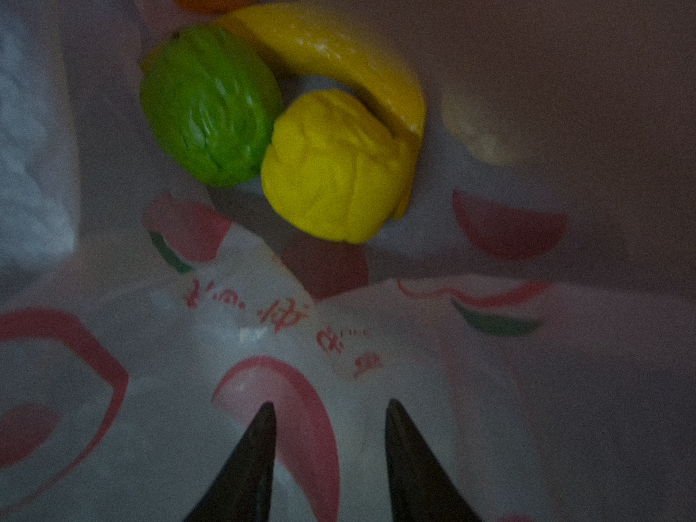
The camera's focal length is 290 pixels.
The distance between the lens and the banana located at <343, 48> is 0.153 meters.
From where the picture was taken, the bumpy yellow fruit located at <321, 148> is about 0.119 meters away.
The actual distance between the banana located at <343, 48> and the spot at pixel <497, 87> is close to 0.091 meters.
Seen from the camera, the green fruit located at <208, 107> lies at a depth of 0.124 meters.
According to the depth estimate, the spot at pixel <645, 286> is 0.169 meters from the camera.
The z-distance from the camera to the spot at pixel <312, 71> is 0.167 meters.
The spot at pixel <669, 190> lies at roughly 0.168 meters from the camera.
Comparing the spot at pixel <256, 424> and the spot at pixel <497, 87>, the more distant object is the spot at pixel <497, 87>.
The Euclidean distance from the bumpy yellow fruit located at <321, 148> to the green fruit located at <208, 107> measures 0.055 meters.
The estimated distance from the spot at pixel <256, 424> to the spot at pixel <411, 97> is 0.154 meters.
